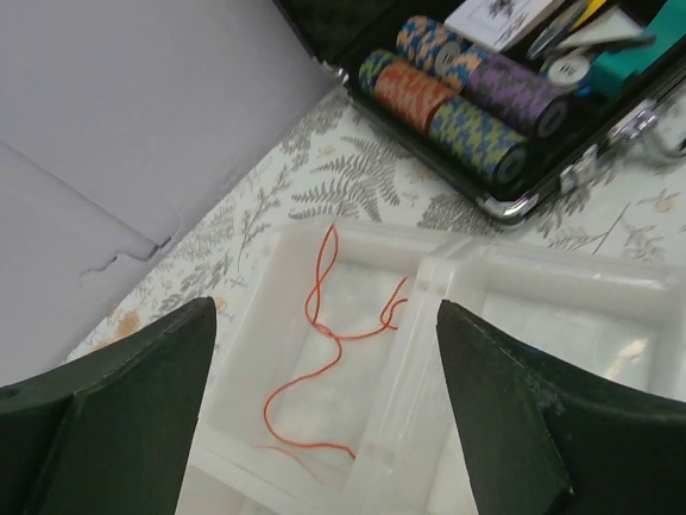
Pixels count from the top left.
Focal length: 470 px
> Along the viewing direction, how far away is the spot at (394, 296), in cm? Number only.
34.2
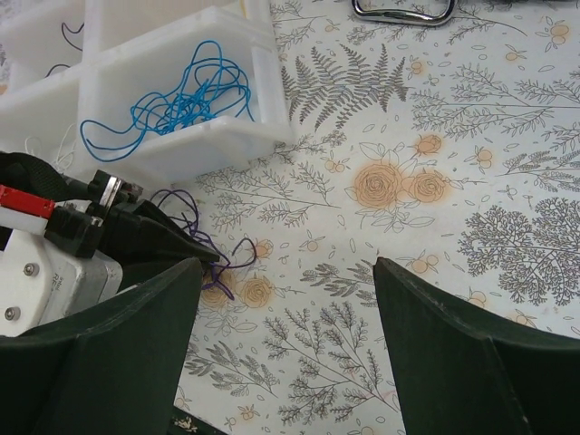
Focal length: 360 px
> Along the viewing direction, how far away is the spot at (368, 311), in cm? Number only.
28.1
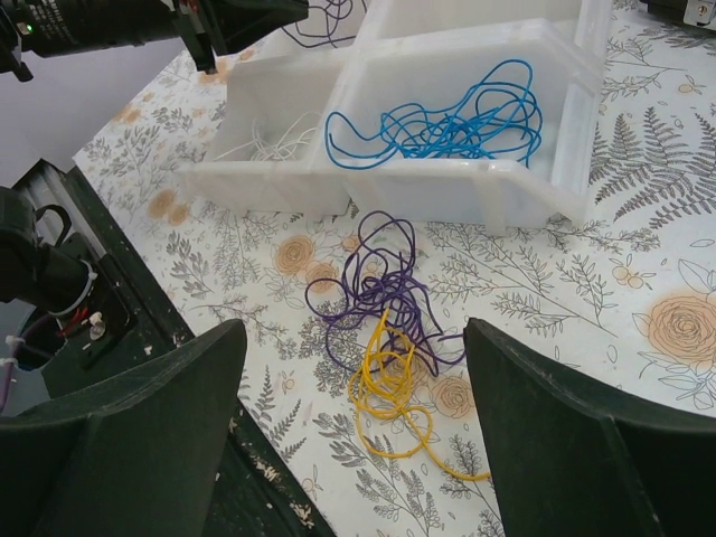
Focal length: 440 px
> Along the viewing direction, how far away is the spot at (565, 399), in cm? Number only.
8.0
